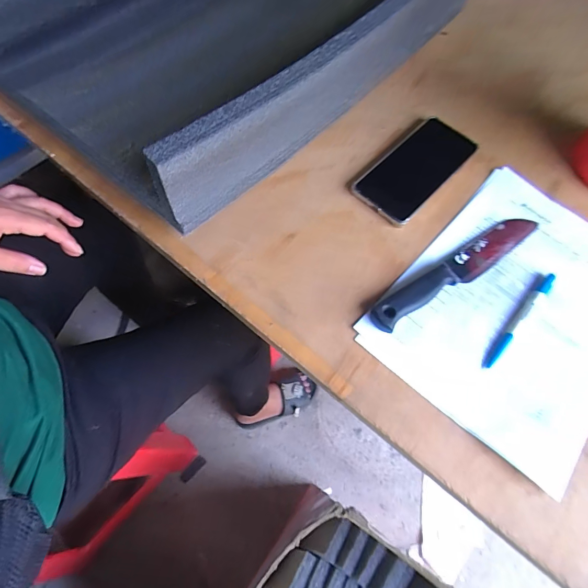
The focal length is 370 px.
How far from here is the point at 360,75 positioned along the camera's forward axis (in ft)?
1.48

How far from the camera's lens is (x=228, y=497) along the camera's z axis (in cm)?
96.4

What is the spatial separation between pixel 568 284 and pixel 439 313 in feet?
0.49

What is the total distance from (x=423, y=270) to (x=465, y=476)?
0.643 feet

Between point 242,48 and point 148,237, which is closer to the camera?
point 148,237

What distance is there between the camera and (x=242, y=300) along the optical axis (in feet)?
1.22

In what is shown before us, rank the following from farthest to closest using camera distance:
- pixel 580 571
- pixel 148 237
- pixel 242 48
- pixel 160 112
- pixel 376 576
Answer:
pixel 376 576 > pixel 242 48 > pixel 160 112 > pixel 148 237 > pixel 580 571

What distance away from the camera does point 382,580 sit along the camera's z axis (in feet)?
1.93

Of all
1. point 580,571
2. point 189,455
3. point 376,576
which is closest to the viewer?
point 580,571

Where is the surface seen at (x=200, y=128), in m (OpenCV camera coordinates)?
(-0.081, -0.144, 0.317)

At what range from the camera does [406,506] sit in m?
0.96

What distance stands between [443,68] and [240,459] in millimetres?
981

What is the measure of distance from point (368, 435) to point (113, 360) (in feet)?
2.47

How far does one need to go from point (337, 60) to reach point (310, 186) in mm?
131

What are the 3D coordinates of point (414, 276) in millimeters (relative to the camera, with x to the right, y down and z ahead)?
(126, -18, 383)

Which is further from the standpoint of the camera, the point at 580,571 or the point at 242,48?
the point at 242,48

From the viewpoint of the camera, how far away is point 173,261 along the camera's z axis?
0.39m

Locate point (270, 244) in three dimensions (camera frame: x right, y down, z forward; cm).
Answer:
(-2.6, -5.4, 40.1)

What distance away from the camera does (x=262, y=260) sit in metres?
0.39

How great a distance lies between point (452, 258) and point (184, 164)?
11.31 inches

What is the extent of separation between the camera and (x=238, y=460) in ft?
3.27

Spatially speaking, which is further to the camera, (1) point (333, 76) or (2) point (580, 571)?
(1) point (333, 76)

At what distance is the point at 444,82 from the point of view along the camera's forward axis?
20.79 inches
